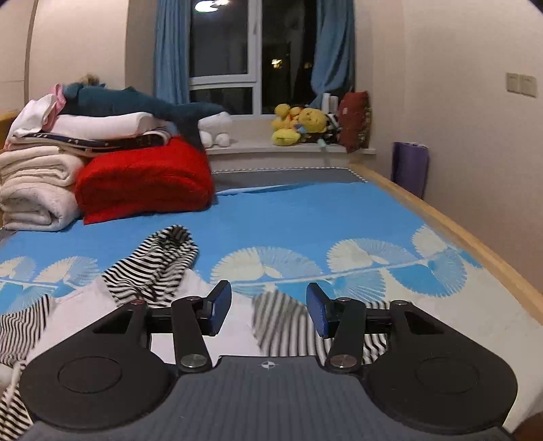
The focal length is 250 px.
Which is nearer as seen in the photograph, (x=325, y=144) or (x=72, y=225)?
(x=72, y=225)

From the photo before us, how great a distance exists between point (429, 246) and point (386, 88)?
107.3 cm

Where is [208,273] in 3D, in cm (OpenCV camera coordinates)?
(-15.3, 11.2, 61.6)

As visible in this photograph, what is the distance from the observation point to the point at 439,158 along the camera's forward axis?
43.96 inches

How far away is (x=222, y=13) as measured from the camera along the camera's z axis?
158.6cm

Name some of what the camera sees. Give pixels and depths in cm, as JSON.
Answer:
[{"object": "hood", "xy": [156, 265], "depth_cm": 59.8}, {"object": "blue patterned bedsheet", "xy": [305, 221], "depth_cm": 86.1}, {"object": "wooden bed rail", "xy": [451, 227], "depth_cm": 71.4}]

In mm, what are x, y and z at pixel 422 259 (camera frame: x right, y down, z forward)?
(440, 90, 634)

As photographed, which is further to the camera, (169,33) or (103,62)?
(169,33)

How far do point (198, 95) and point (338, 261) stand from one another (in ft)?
6.288

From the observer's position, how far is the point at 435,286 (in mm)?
532

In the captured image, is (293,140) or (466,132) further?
(293,140)

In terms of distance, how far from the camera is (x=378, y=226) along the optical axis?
0.816 m

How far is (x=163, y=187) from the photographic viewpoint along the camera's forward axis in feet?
2.837

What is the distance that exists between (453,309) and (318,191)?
0.789 meters

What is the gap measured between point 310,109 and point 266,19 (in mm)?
1184

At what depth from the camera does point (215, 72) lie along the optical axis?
1849mm

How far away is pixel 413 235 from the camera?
0.752 metres

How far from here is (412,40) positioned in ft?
3.338
